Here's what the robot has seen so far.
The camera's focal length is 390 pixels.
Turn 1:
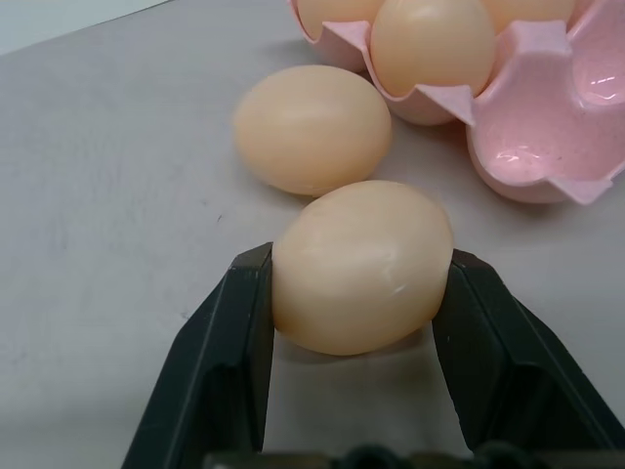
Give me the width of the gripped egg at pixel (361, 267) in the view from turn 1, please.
3.9 cm
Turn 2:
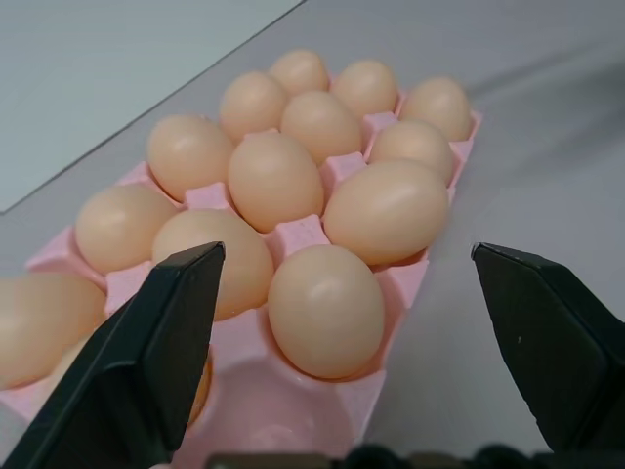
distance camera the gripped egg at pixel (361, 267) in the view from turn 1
8.0 cm
